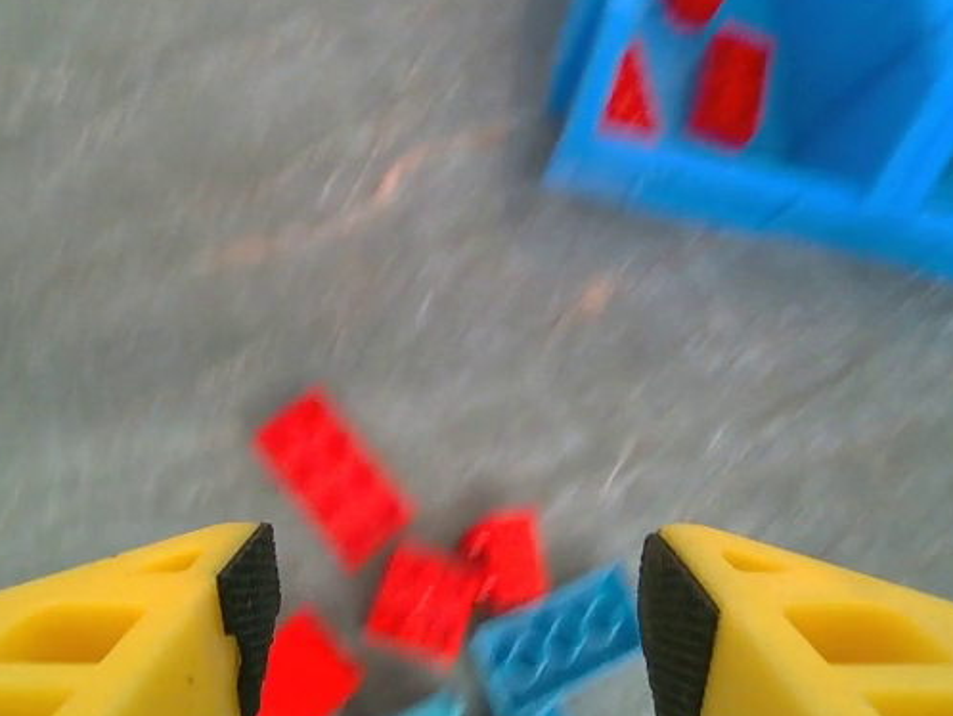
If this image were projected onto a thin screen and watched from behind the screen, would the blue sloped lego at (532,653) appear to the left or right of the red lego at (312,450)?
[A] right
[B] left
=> B
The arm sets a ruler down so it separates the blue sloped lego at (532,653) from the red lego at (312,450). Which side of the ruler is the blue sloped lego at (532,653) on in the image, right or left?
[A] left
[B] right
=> B
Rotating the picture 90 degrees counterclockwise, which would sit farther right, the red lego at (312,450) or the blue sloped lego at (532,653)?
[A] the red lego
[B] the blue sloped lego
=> B
